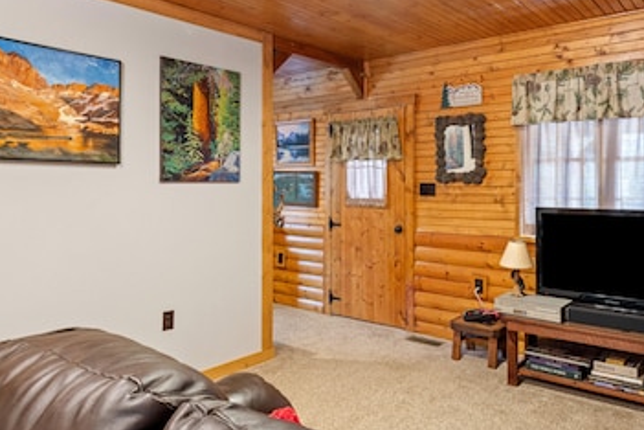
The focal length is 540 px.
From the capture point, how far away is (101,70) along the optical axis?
333 centimetres

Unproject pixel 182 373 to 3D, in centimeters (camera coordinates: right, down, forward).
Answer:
(-26, 30, 113)

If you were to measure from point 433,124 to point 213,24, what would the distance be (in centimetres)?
193

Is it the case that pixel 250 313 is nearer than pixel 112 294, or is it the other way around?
pixel 112 294

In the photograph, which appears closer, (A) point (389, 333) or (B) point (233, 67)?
(B) point (233, 67)

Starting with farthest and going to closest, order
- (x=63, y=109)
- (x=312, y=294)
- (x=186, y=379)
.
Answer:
(x=312, y=294), (x=63, y=109), (x=186, y=379)

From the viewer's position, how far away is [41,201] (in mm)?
3168

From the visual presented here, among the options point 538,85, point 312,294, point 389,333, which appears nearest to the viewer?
point 538,85

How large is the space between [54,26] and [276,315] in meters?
3.39

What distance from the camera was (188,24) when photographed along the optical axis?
3706 millimetres

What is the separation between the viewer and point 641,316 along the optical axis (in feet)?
9.75

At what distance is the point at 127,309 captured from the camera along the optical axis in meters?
3.51

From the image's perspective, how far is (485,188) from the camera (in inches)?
166

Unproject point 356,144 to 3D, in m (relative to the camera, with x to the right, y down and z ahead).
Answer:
(0.35, -0.68, 5.12)

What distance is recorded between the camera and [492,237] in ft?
13.7

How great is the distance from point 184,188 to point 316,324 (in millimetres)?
2114

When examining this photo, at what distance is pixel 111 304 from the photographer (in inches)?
136

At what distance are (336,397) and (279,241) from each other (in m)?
2.90

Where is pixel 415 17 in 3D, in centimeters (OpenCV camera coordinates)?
(66, -139, 366)

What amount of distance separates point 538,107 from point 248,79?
7.08ft

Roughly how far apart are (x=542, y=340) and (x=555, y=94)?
5.80ft

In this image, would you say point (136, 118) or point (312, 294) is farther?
point (312, 294)

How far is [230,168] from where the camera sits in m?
3.98
